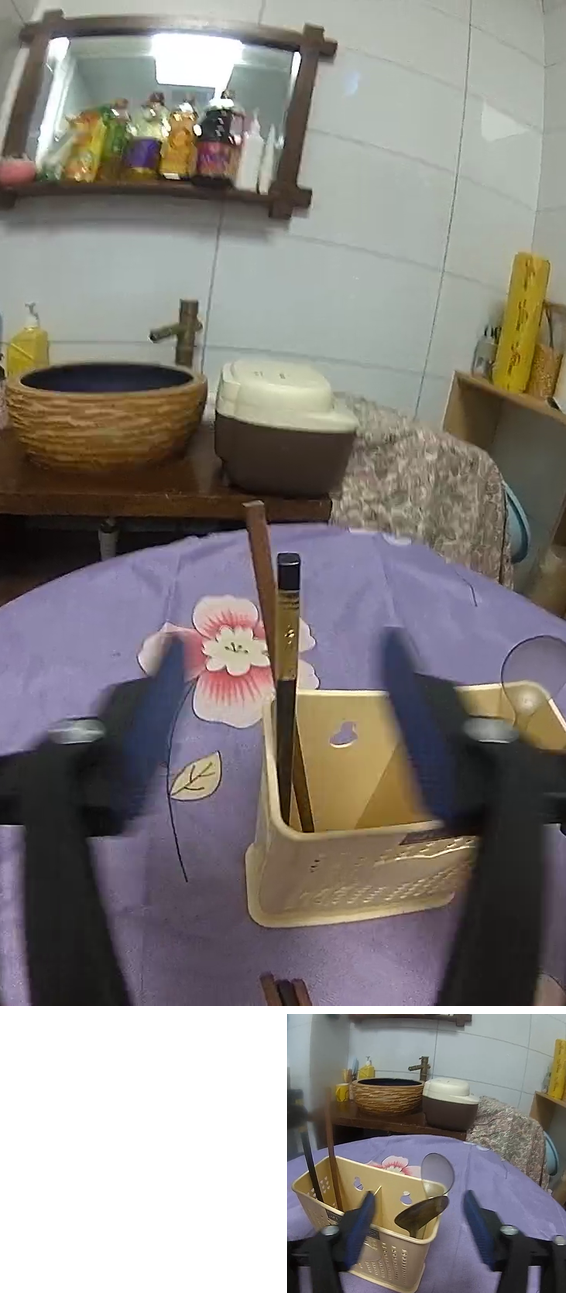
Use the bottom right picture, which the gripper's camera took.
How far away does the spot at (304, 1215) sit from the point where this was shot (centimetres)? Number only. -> 28.0
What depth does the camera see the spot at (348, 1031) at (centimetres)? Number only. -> 95.8
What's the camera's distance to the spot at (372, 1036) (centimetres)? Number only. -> 99.0
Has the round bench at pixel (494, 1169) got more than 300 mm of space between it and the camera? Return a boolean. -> True
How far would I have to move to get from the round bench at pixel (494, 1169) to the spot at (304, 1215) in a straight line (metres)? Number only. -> 0.462
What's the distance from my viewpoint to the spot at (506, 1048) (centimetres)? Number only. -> 94.7
